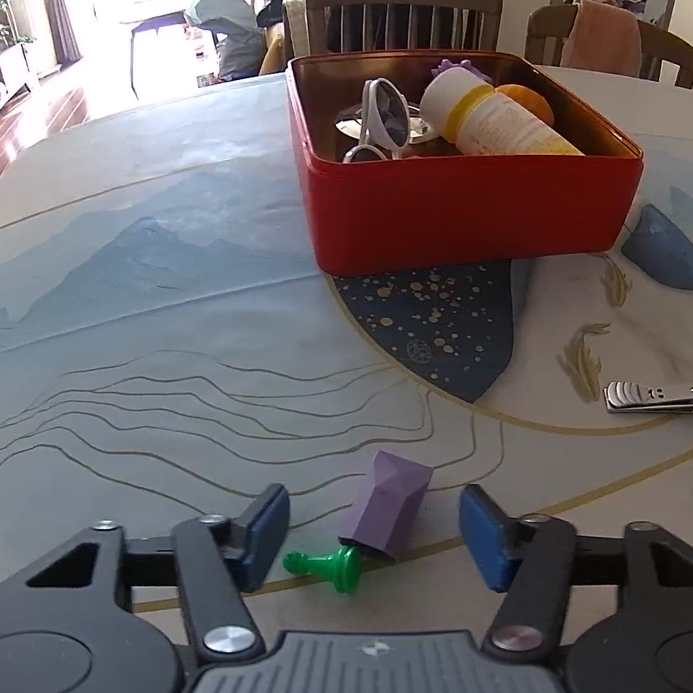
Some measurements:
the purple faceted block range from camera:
6 inches
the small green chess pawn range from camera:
6 inches
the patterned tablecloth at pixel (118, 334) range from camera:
9 inches
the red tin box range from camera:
9 inches
